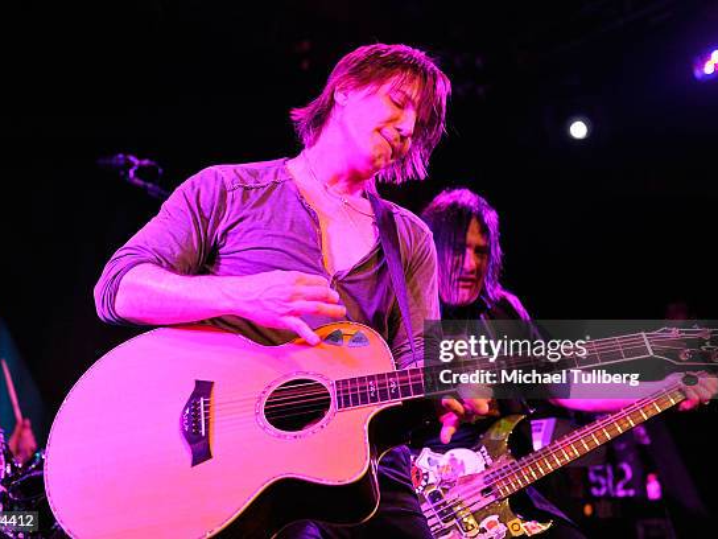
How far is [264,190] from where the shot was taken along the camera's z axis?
2571mm

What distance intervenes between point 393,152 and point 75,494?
1.50 metres

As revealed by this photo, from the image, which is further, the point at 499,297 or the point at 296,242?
the point at 499,297

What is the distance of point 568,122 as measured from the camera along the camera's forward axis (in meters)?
6.61

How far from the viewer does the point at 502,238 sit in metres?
7.25

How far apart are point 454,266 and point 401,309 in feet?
6.10

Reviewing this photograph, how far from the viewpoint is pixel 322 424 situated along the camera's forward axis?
2097 mm

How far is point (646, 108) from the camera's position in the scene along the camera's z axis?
257 inches

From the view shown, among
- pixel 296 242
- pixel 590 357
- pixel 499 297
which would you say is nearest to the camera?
pixel 296 242

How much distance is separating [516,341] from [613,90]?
3.20m

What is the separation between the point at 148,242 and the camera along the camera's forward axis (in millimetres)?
2355

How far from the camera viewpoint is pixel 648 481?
272 inches

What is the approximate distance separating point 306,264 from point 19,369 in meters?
6.16

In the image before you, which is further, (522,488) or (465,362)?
(522,488)

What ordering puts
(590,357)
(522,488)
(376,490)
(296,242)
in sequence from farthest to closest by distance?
(522,488), (590,357), (296,242), (376,490)

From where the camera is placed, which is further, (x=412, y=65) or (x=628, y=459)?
(x=628, y=459)

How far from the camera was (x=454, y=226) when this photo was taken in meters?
4.52

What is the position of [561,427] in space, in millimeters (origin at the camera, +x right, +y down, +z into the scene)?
(1130, 880, 4266)

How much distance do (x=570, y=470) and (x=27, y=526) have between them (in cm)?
381

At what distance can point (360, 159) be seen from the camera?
268 cm

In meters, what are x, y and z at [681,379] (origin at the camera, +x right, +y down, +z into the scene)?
(1.65, 0.56, 3.93)

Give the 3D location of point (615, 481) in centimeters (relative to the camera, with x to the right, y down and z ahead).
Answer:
(238, 197, 710)

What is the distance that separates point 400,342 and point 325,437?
64 centimetres
